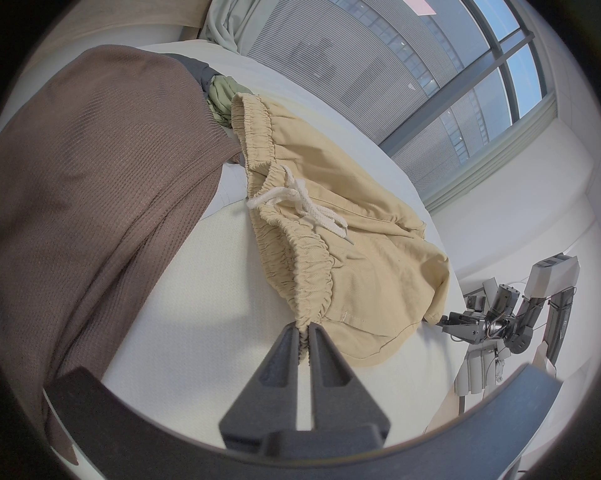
From the camera's viewpoint, the farther of the point at (335, 316) and the point at (276, 135) is the point at (276, 135).
The straight-line distance between the point at (234, 107) and the point at (276, 135) is 0.083 metres.
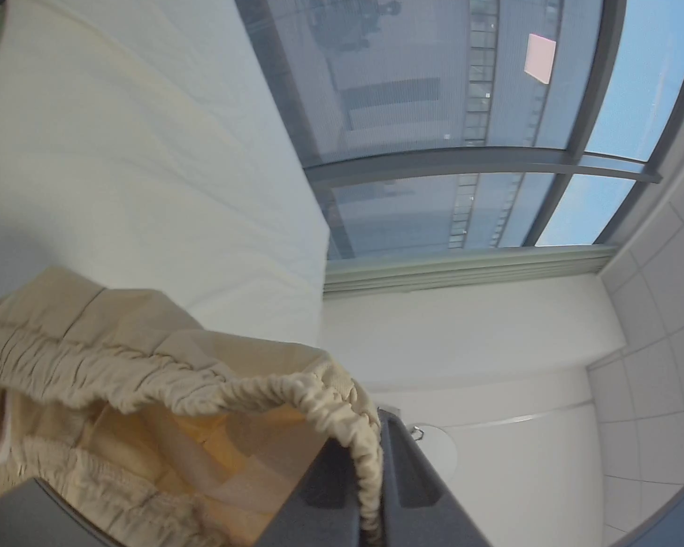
From the camera's viewpoint, the farther of the point at (504, 376) and the point at (315, 277) is the point at (504, 376).
The straight-line distance between the point at (315, 277) and the point at (499, 245) is 1.550 metres.
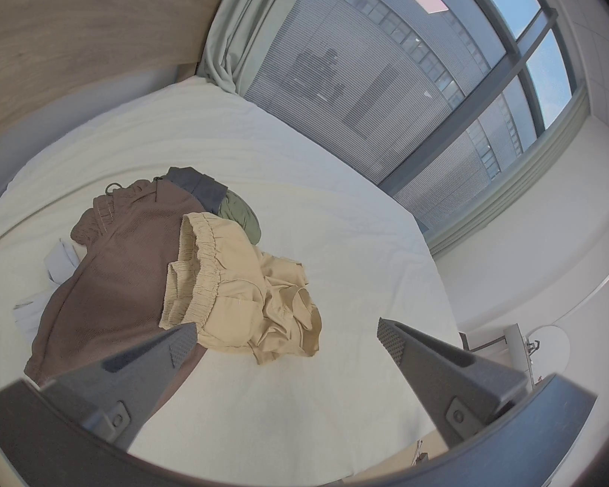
From the camera's viewpoint, the farther of the point at (407, 123) and the point at (320, 319) is the point at (407, 123).
The straight-line distance between the point at (320, 319) and the point at (154, 114) is 0.747 metres.
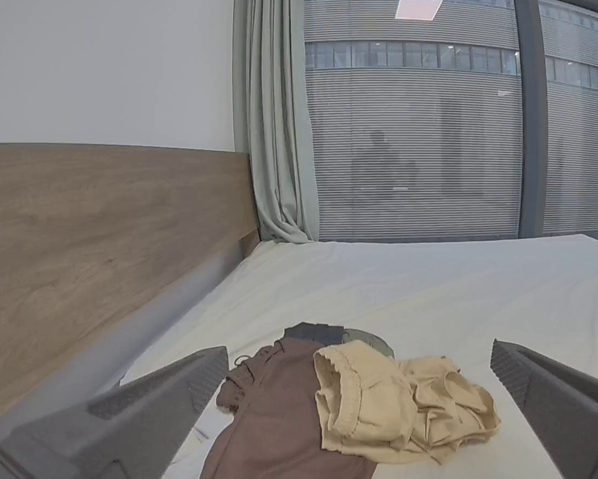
From the camera's viewpoint, the farther of the point at (500, 304) and the point at (472, 251) is the point at (472, 251).
The straight-line distance between the point at (500, 304) and the point at (93, 237) is 1.072 metres.
